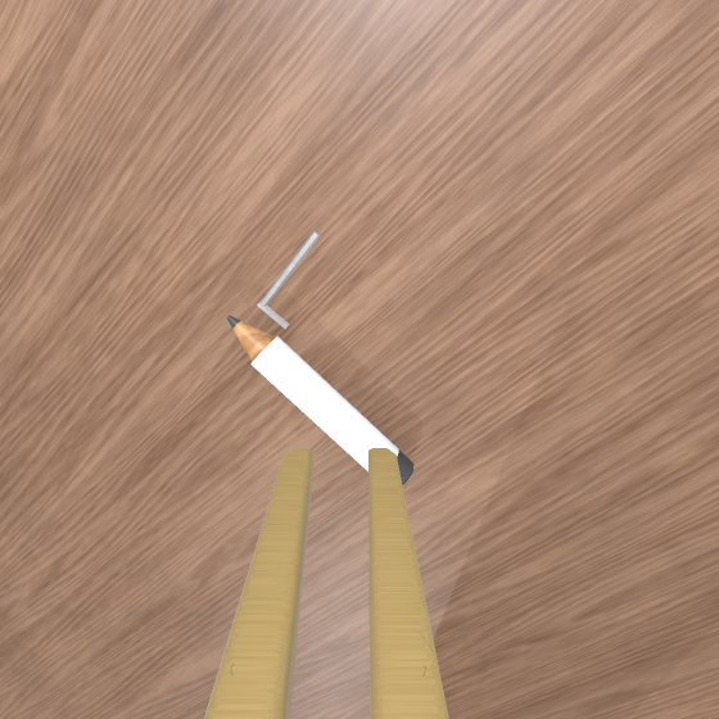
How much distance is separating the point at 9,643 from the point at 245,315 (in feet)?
1.061

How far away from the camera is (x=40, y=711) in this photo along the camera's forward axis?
14.17 inches

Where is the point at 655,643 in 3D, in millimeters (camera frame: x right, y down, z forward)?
(149, 143, 236)

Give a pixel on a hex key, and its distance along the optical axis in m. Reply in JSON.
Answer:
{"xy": [285, 277], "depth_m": 0.198}

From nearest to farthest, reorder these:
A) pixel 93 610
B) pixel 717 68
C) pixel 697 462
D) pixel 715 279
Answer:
pixel 717 68 → pixel 715 279 → pixel 697 462 → pixel 93 610

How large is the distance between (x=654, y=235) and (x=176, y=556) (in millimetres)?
286

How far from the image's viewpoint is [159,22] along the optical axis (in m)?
0.174

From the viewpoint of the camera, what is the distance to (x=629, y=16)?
0.150 metres

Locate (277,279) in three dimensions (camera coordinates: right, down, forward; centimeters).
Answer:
(-3.5, -3.4, 20.0)

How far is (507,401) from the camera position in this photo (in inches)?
8.01

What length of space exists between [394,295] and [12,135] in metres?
0.176

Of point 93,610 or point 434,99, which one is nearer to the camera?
point 434,99

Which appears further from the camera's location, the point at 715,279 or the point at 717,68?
the point at 715,279

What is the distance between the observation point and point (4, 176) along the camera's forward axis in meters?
0.207

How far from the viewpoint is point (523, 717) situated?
0.271 meters

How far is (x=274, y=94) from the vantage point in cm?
17.6

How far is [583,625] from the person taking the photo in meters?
0.240

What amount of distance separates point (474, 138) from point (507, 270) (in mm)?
50

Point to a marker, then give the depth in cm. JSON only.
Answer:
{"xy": [315, 396], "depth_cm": 20.1}
